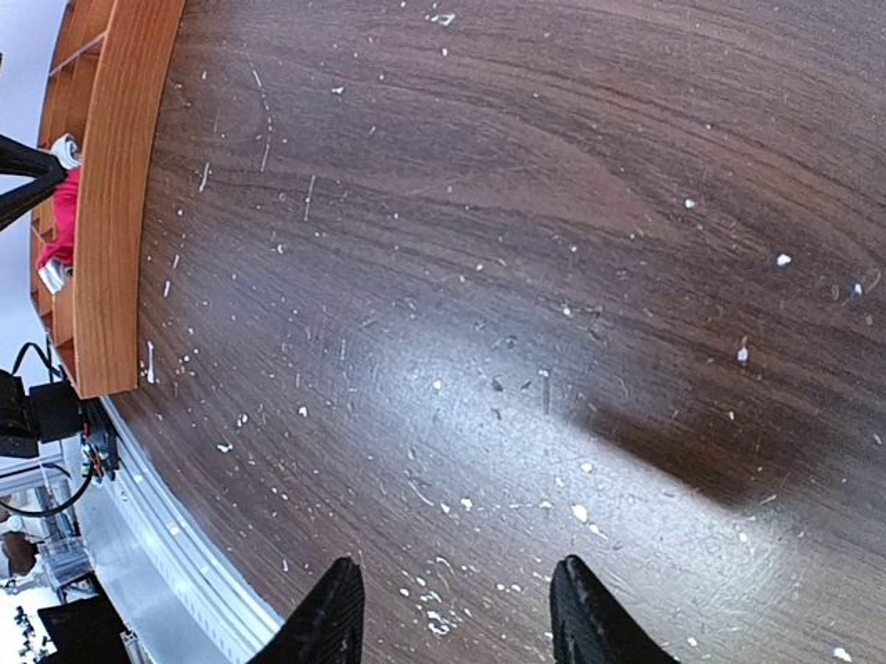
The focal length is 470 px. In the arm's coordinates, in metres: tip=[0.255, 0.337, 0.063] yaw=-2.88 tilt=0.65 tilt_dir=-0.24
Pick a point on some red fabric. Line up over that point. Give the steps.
Red fabric: at (60, 249)
Where the gripper would land: (551, 491)
Error right in the image ≈ -0.318 m
Error up in the image ≈ 0.097 m
Image right, in the arm's axes = (cos(yaw), sin(yaw)) = (cos(-2.88), sin(-2.88)) = (-0.966, -0.259)
Image up, in the arm's axes = (-sin(yaw), cos(yaw)) = (0.259, -0.966)
Move = error right × image right + error up × image up = -0.318 × (-0.966, -0.259) + 0.097 × (0.259, -0.966) = (0.332, -0.011) m
Goal = tip + move = (0.255, 0.337) + (0.332, -0.011) = (0.587, 0.326) m
Length of the move = √(0.332² + (-0.011)²) = 0.332 m
Lined up to begin with (within 0.02 m)? 0.332 ≥ 0.02, so no
